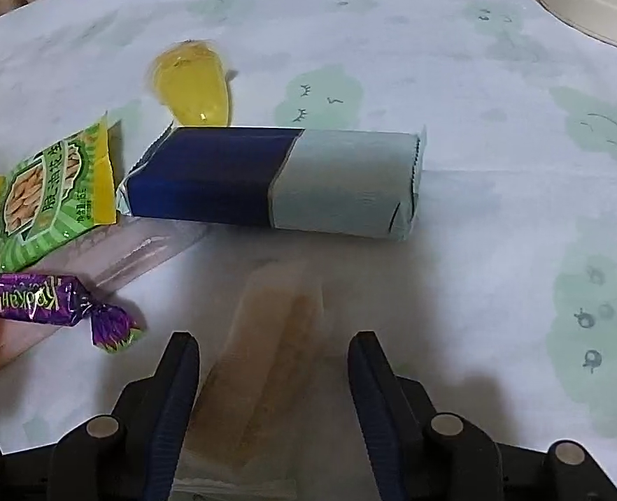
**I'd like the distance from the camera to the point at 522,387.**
11.6 cm from the camera.

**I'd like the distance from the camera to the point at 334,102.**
20.9 cm from the camera.

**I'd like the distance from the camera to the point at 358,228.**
14.4 cm from the camera.

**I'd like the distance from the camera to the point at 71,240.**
16.0 cm from the camera.

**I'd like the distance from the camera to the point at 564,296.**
13.1 cm from the camera.

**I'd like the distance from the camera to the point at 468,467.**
6.9 cm from the camera.

